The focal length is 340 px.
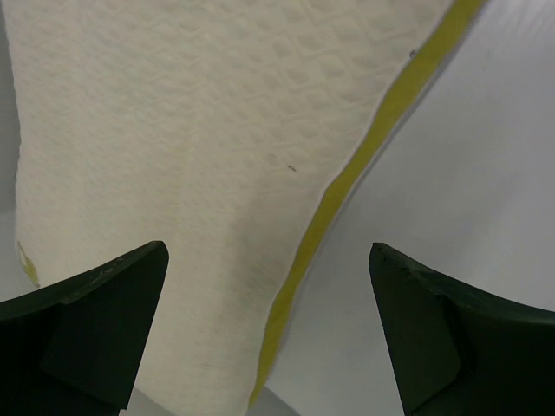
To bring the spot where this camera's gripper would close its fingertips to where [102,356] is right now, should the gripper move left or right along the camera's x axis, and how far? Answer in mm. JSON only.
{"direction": "left", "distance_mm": 45}

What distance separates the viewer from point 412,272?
0.340ft

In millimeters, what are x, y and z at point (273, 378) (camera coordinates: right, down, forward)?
(-4, 192, 381)

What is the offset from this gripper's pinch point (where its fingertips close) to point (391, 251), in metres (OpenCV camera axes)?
(0.049, 0.000, -0.022)

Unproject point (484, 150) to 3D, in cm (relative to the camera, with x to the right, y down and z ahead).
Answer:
(12.8, -3.6, 20.7)

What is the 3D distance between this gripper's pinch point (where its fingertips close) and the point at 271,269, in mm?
82

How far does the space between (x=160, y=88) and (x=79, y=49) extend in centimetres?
8.1

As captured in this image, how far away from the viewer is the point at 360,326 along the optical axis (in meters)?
0.30

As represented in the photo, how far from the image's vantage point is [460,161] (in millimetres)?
216

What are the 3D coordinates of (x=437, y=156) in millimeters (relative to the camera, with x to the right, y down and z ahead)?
(105, -34, 222)

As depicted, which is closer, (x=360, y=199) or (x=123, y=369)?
(x=123, y=369)

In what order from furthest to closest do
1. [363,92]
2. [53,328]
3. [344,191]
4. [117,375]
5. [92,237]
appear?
[92,237]
[344,191]
[363,92]
[117,375]
[53,328]

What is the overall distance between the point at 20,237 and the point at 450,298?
0.45 m

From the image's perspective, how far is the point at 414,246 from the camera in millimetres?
250

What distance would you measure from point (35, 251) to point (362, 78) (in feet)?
1.29

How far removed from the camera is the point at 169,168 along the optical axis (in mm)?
244

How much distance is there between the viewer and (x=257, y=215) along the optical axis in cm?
20.9

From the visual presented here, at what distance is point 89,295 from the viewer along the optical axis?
3.62 inches

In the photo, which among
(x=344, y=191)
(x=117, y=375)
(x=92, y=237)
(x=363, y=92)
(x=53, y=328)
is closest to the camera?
(x=53, y=328)

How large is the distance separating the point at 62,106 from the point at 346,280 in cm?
27.7

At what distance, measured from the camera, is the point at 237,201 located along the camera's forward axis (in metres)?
0.21

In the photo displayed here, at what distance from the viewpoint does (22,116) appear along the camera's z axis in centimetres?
31.8

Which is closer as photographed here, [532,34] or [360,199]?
[532,34]

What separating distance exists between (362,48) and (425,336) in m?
0.12

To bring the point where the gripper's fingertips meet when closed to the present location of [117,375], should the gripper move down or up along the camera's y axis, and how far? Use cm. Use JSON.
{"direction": "down", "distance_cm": 3.7}

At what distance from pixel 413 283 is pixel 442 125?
0.15 m

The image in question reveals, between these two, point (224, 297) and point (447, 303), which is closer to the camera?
point (447, 303)
